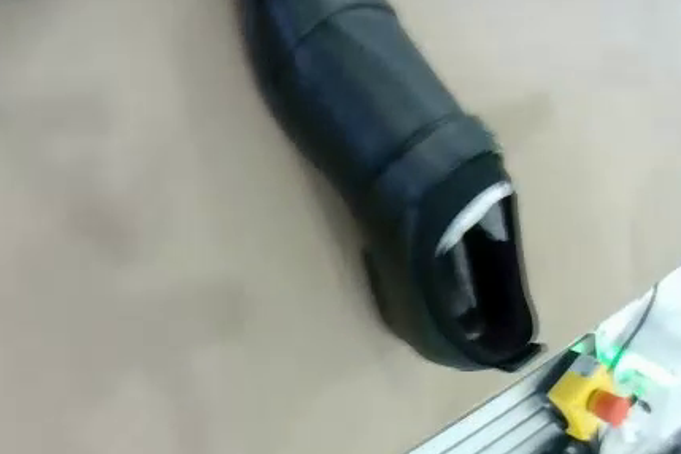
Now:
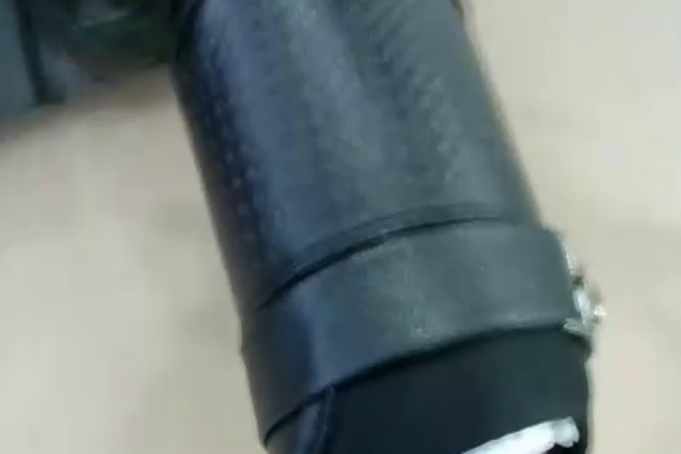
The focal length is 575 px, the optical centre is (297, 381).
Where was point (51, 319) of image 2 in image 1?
out of view
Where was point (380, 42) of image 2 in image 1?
moved
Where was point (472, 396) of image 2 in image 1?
moved
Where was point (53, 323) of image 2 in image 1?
out of view
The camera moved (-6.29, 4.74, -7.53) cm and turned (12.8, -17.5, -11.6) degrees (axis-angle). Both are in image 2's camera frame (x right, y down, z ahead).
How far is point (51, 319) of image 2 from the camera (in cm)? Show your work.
Match in image 1: out of view, so can't triangulate
Depth by eye ≈ 36.2 cm
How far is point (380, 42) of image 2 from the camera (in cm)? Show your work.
Match in image 1: it moved, so can't triangulate
Depth by eye ≈ 10.7 cm
